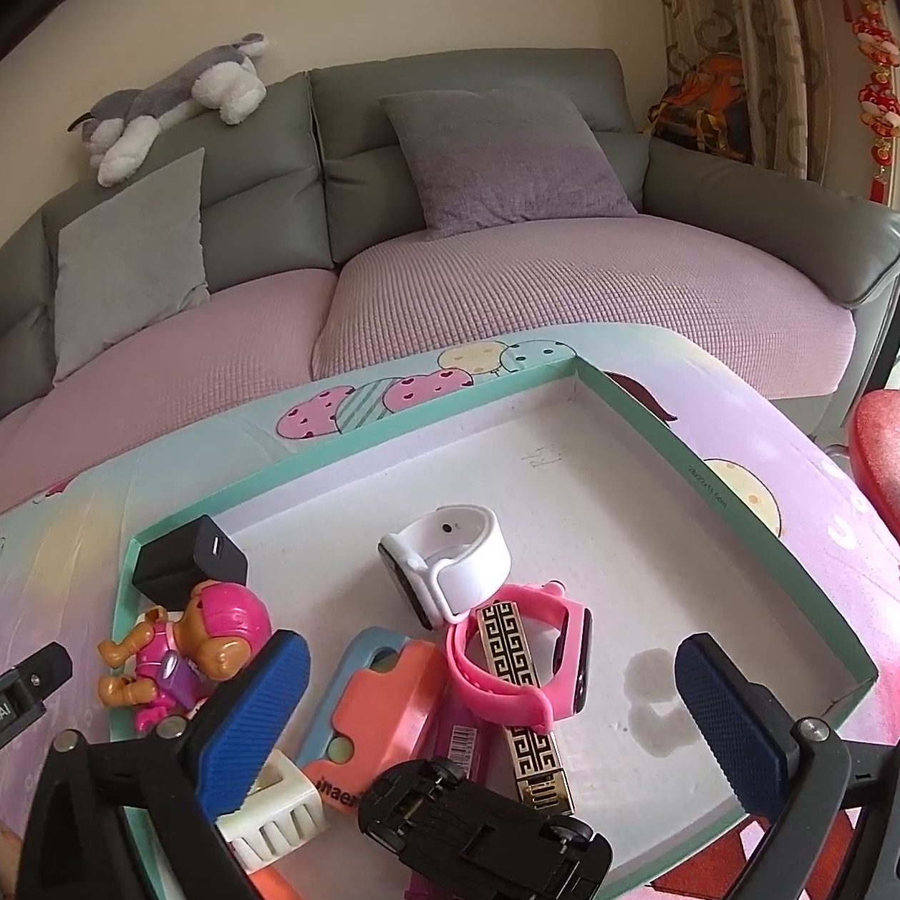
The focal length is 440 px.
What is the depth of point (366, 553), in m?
0.203
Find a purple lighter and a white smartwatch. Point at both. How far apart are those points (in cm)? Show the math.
Purple lighter: at (462, 738), depth ≈ 13.3 cm
White smartwatch: at (450, 560), depth ≈ 14.5 cm
Difference in the image plane ≈ 6.0 cm
Depth difference = 14.5 - 13.3 = 1.2 cm
Distance = sqrt(difference in the image plane^2 + depth difference^2) = sqrt(6.0^2 + 1.2^2) = 6.1 cm
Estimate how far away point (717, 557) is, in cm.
17.8
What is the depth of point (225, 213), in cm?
62.9
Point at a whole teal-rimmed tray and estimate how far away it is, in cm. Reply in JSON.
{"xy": [824, 618], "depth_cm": 13.0}
